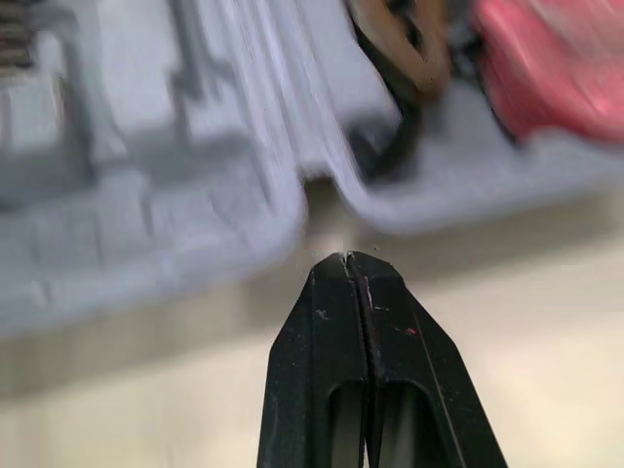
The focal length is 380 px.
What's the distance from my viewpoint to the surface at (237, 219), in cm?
9.1 centimetres
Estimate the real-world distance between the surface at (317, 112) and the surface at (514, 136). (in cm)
5.5 centimetres
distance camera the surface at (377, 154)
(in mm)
99 millimetres
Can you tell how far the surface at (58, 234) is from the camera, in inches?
3.6 inches
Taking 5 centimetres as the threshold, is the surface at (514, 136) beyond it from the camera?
yes
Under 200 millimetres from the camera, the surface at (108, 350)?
yes
